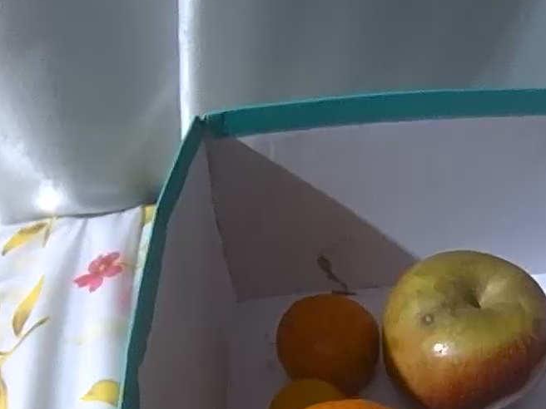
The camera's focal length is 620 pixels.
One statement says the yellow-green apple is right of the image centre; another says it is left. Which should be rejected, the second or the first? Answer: The second.
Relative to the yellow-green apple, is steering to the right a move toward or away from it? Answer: Toward.
